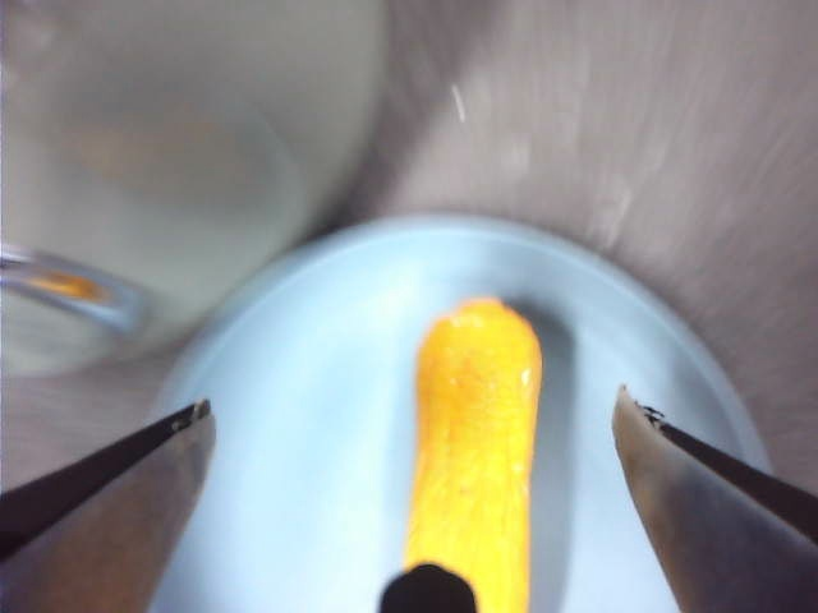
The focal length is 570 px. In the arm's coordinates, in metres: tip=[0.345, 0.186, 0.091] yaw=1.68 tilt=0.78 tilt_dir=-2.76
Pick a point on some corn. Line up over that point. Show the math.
Corn: pixel (474, 434)
Spot straight below the gripper: (447, 438)
Gap right in the picture: about 0.008 m
Gap up in the picture: about 0.000 m
Picture right, in the arm's axes = (cos(yaw), sin(yaw)) = (cos(1.68), sin(1.68)) = (-0.109, 0.994)
Picture up, in the arm's axes = (-sin(yaw), cos(yaw)) = (-0.994, -0.109)
Move = gap right * picture right + gap up * picture up = 0.008 * (-0.109, 0.994) + 0.000 * (-0.994, -0.109) = (-0.001, 0.008) m
Goal = tip + move = (0.345, 0.186) + (-0.001, 0.008) = (0.344, 0.194) m
Distance to move = sqrt((-0.001)^2 + 0.008^2) = 0.008 m
Already lined up (within 0.02 m)? 0.008 < 0.02, so yes
